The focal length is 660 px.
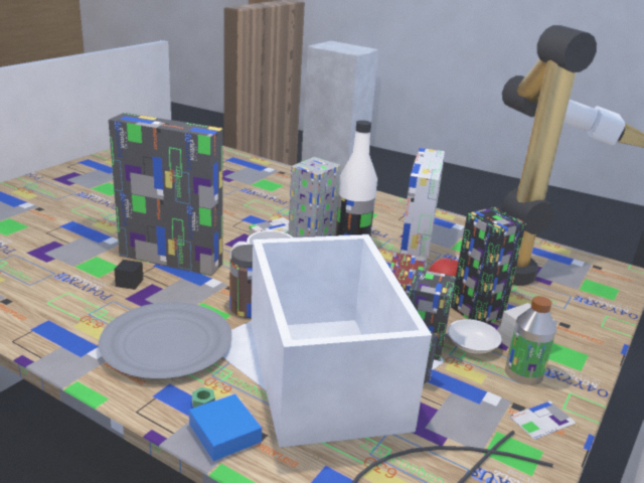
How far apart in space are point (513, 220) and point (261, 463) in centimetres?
60.6

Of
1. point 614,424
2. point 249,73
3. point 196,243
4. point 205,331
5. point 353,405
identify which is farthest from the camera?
point 249,73

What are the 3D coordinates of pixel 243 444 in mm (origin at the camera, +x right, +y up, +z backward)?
(-108, -277, -907)

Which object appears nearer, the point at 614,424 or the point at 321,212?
the point at 321,212

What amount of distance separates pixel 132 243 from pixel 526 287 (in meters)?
0.811

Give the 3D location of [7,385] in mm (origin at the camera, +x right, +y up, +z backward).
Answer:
(-886, -407, -1874)

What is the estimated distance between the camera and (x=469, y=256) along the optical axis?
1205mm

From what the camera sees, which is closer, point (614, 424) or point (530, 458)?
point (530, 458)

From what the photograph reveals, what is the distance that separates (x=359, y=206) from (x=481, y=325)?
1.101 feet

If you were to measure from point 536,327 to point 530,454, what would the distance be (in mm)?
197

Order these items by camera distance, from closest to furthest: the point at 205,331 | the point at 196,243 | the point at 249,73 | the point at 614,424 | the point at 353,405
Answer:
the point at 353,405 → the point at 205,331 → the point at 196,243 → the point at 614,424 → the point at 249,73

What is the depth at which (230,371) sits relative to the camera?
1.061 m

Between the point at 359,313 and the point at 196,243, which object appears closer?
the point at 359,313

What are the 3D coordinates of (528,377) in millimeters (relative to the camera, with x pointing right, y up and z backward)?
(334, -220, -1074)

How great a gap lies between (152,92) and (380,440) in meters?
1.428

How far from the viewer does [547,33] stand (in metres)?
1.198

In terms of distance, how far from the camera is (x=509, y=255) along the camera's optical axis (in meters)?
1.181

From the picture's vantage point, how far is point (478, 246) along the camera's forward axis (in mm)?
1180

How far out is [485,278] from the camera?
118.2 centimetres

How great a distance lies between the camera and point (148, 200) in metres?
1.291

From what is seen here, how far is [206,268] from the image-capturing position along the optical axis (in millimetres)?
1318

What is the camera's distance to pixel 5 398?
1.835 m

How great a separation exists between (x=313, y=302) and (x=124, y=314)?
1.082 ft
